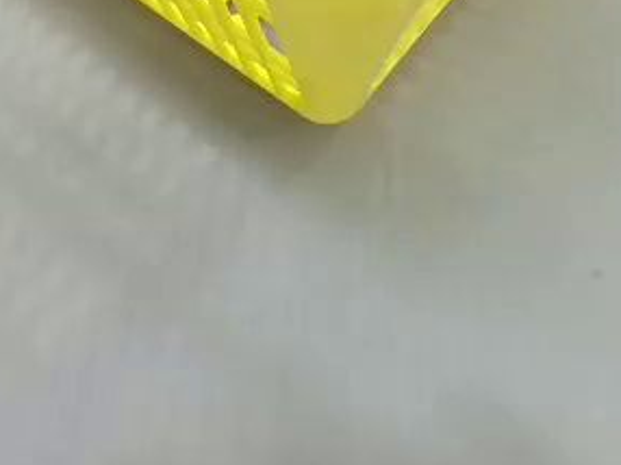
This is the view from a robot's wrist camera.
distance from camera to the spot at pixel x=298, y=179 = 0.26 metres
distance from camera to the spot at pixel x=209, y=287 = 0.25 metres
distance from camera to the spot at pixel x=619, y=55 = 0.27 metres
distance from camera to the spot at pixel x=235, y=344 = 0.25 metres
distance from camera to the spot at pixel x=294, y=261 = 0.26 metres
